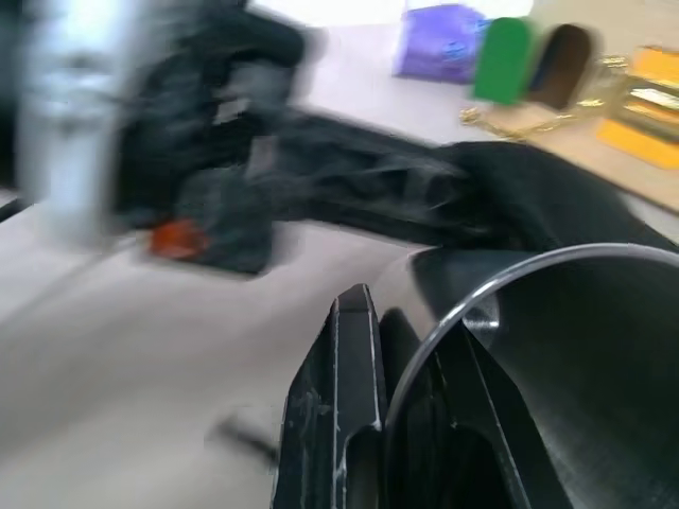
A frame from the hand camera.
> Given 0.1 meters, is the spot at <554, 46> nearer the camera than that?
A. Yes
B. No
B. No
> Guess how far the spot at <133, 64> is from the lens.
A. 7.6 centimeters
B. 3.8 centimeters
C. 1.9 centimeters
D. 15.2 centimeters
A. 7.6 centimeters
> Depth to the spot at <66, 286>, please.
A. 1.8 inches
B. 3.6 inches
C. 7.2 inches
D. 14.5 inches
C. 7.2 inches
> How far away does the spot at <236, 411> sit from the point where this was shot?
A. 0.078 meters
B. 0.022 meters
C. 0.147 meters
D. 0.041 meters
C. 0.147 meters
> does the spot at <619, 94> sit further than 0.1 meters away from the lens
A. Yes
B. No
A. Yes
